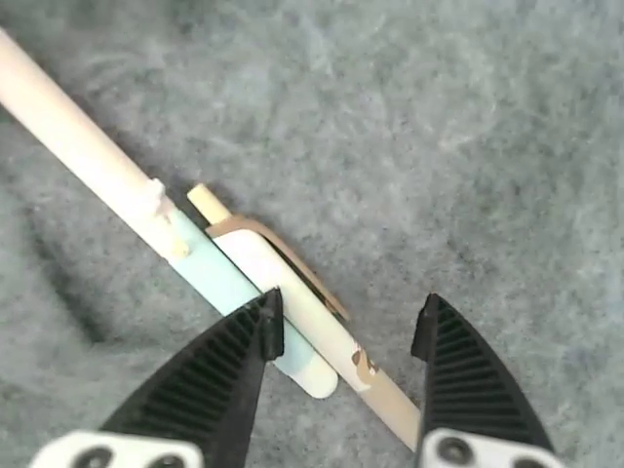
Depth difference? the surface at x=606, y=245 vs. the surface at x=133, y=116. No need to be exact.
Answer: 3 cm
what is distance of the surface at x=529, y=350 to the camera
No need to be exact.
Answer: 15 cm
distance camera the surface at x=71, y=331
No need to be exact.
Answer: 13 cm
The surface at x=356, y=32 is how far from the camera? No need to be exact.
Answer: 12 cm
